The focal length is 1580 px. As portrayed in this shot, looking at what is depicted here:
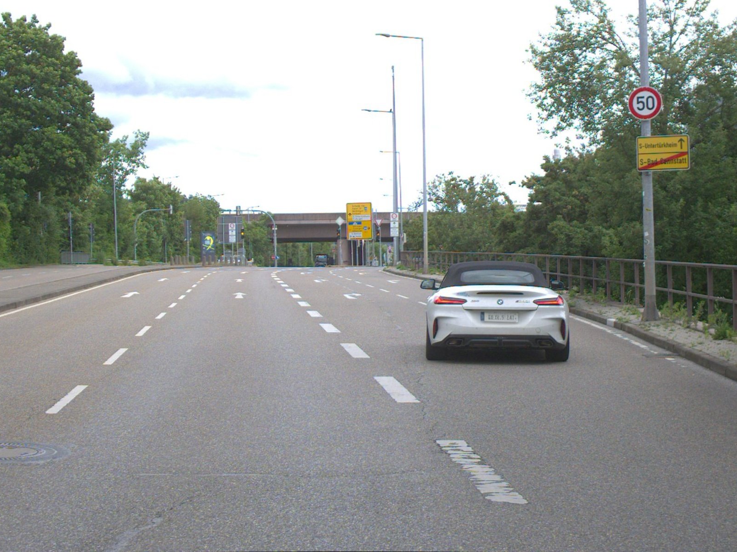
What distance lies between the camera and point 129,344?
2334 centimetres

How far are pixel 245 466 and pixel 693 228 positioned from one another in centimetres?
2575

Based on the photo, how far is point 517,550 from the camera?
26.2ft

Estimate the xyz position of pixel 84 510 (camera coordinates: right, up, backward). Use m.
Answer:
(-1.61, -1.33, -8.93)

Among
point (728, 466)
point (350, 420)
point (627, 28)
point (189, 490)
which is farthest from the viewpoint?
point (627, 28)

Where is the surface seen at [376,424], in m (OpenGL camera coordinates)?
(0.07, -1.26, -13.49)

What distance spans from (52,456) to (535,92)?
1182 inches

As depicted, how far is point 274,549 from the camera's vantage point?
7.92 m

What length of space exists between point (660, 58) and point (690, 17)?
2955 millimetres

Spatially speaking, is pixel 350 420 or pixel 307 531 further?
pixel 350 420

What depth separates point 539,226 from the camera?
181ft

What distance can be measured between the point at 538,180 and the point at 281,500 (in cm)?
4585

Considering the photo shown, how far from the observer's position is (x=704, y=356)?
20898 millimetres

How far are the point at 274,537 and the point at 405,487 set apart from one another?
1850 millimetres

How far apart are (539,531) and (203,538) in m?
1.79

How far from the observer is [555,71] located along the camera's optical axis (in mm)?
40320

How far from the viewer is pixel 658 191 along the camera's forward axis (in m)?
34.5

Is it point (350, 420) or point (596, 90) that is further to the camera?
point (596, 90)

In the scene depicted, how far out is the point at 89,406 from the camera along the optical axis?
14.6 m

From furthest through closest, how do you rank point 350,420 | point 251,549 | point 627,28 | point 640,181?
point 627,28
point 640,181
point 350,420
point 251,549

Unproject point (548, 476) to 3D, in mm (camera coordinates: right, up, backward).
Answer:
(1191, -1319, -10440)

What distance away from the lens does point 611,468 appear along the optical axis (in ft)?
36.0

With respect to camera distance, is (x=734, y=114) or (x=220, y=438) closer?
(x=220, y=438)
